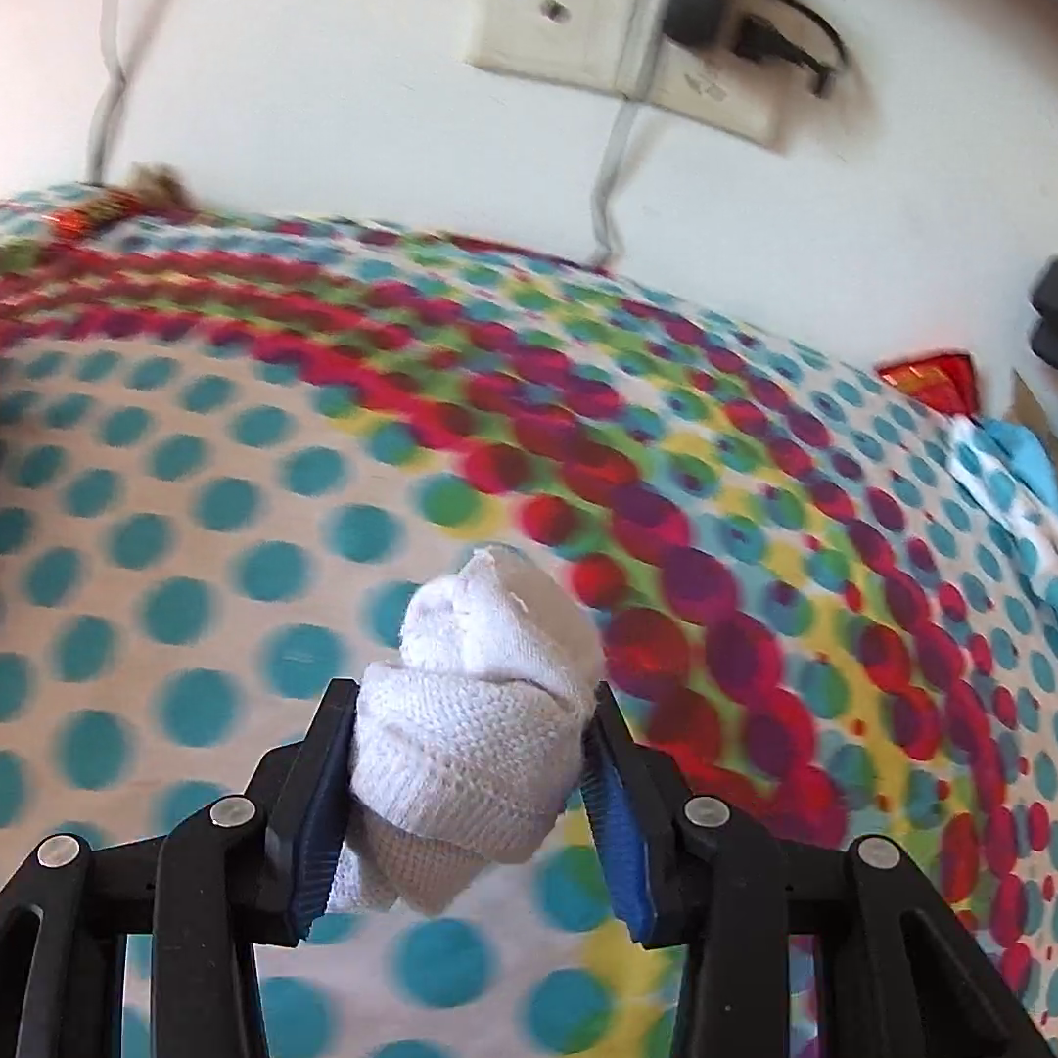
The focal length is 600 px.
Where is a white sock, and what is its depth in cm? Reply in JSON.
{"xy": [467, 757], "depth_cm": 7.9}
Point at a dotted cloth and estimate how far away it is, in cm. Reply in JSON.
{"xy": [250, 429], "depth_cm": 22.0}
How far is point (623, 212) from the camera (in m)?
0.30
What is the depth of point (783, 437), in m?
0.26
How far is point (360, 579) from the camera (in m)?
0.19
